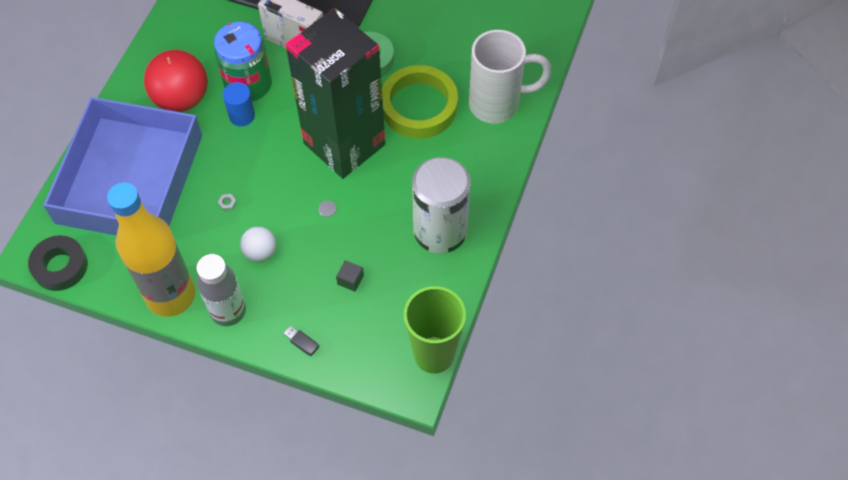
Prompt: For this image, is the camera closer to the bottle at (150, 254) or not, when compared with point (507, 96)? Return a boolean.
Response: True

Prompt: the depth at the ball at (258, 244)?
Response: Roughly 1.28 m.

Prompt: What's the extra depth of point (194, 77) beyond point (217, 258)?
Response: Roughly 0.18 m.

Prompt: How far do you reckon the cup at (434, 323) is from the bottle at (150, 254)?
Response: Roughly 0.32 m.

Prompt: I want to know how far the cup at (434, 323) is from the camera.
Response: Roughly 1.23 m.

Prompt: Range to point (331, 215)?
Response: Roughly 1.34 m.

